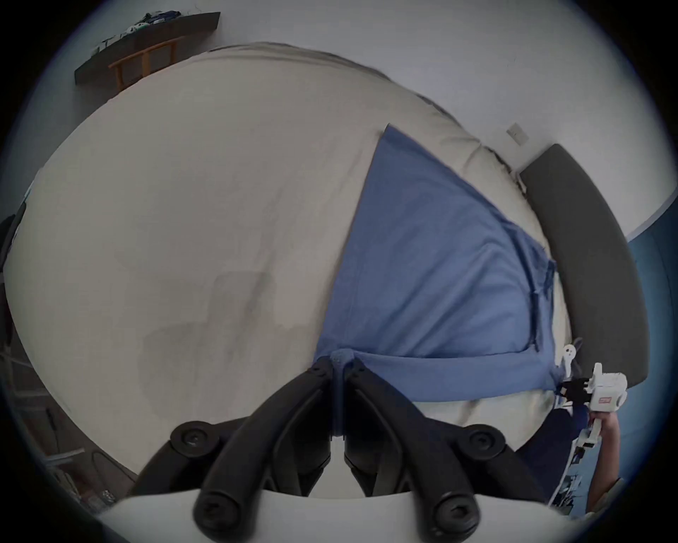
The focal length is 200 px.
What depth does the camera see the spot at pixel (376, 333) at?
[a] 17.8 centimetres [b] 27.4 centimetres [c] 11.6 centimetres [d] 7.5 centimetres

a

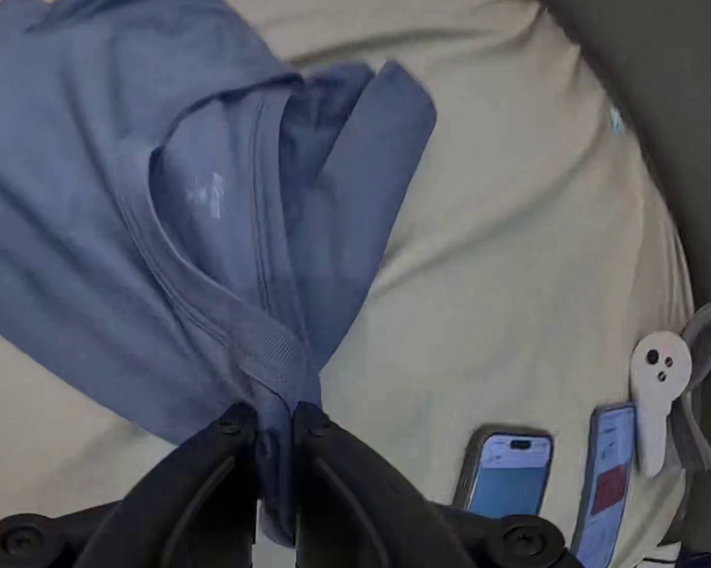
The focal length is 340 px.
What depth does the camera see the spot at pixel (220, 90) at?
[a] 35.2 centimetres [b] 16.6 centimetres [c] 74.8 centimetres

b

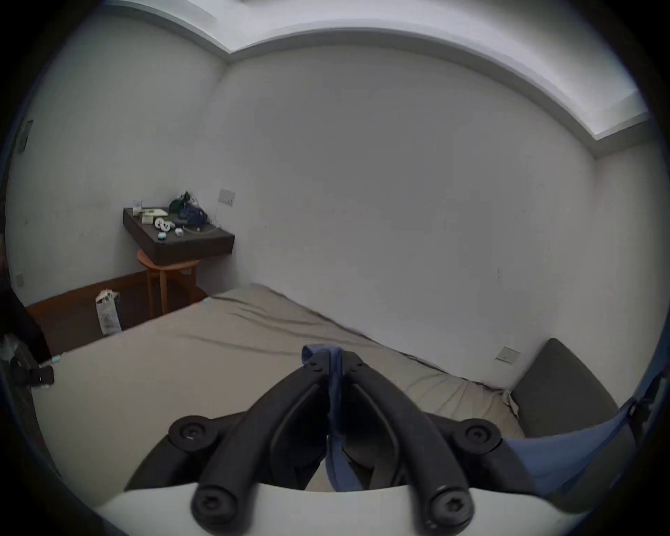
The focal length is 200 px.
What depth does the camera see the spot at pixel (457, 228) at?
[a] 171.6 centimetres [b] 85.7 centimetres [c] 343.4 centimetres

b

